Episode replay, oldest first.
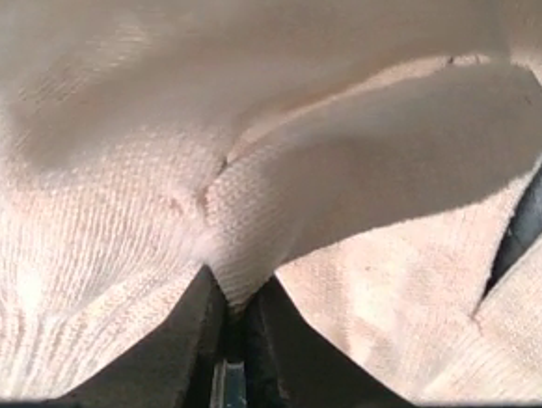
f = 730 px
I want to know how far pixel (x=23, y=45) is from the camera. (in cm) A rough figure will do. About 15 centimeters
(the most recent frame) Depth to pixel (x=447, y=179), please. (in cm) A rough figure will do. About 13 centimeters
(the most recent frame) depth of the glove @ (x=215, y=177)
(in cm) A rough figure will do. About 13 centimeters
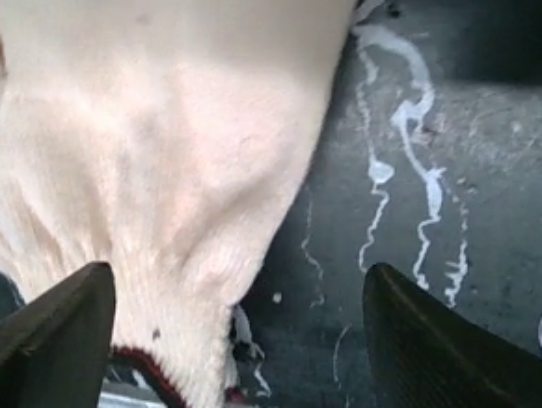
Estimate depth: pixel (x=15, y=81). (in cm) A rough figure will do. About 20 centimeters
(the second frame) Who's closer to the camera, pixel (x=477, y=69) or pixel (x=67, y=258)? Pixel (x=477, y=69)
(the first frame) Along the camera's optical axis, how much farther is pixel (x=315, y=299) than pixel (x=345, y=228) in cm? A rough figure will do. About 11 centimeters
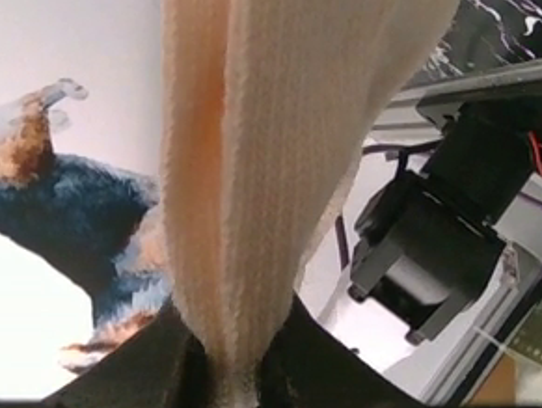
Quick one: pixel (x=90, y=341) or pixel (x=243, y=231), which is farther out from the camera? Pixel (x=90, y=341)
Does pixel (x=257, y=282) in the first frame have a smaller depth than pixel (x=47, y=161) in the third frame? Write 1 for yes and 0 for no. 1
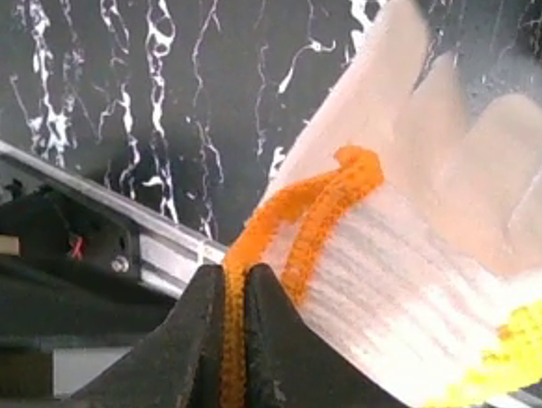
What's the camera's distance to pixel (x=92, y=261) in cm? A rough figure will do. About 59 centimeters
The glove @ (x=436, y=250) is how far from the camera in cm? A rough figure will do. About 17 centimeters
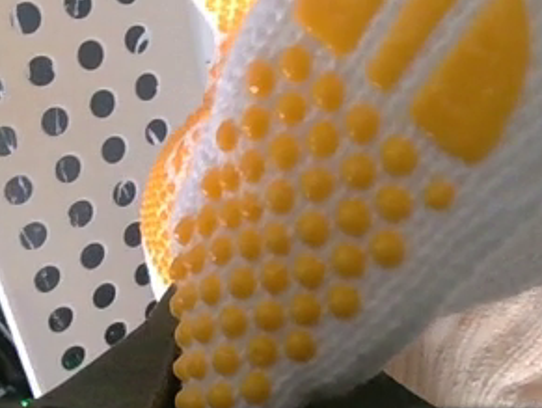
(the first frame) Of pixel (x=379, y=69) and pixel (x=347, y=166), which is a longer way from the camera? Pixel (x=379, y=69)
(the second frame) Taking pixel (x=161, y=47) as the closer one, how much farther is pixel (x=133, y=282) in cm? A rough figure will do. About 4 centimeters
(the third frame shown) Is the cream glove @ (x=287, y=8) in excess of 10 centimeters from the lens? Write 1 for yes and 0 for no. 0
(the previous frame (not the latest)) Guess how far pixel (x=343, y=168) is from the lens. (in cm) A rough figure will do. About 16 centimeters
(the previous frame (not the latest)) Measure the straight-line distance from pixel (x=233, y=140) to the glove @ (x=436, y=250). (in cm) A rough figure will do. About 30 centimeters
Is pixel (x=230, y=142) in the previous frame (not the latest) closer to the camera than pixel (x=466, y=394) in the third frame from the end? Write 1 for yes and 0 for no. 1
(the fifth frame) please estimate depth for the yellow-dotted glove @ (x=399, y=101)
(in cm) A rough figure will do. About 6 centimeters
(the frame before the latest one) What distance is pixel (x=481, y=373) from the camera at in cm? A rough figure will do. About 18 centimeters
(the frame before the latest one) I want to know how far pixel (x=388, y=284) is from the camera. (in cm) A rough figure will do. About 16 centimeters
